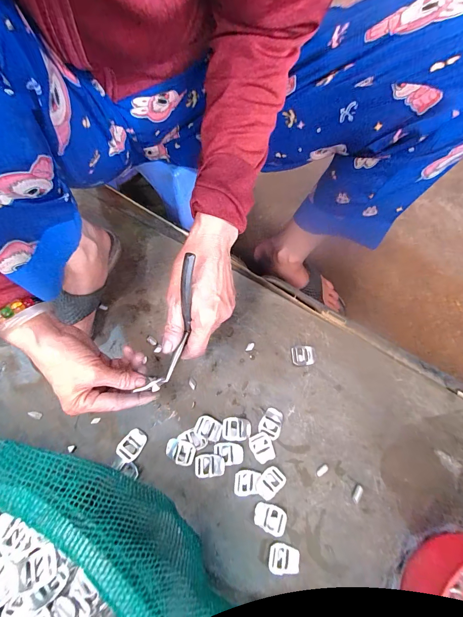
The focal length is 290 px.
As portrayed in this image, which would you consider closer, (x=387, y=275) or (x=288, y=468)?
(x=288, y=468)

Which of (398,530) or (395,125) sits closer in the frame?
(395,125)

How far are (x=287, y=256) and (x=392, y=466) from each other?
0.358m

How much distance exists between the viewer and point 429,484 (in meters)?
0.391

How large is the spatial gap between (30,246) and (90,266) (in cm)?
12.9

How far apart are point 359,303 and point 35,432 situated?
61.8 cm

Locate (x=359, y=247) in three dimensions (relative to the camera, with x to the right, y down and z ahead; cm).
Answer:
(28.5, -13.6, 64.5)

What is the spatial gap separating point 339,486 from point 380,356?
197 mm

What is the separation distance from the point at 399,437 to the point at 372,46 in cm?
46.0

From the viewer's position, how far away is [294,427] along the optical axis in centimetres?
40.7

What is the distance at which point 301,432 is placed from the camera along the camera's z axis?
405 millimetres

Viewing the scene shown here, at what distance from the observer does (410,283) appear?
25.19 inches

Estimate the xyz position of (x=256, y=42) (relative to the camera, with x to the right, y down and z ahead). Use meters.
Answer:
(0.021, -0.219, 0.238)

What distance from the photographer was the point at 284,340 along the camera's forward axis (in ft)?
1.443

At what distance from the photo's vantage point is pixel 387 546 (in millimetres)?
366

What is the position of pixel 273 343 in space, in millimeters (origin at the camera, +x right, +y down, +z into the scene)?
(64, 53, 438)

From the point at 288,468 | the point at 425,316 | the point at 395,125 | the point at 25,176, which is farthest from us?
the point at 425,316

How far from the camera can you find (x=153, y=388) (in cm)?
31.3

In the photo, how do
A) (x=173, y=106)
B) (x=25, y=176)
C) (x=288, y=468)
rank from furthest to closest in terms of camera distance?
(x=288, y=468), (x=173, y=106), (x=25, y=176)

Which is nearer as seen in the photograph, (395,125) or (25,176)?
(25,176)

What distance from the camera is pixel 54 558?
0.297 meters

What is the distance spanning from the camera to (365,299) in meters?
0.625

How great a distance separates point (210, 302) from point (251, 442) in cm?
22.8
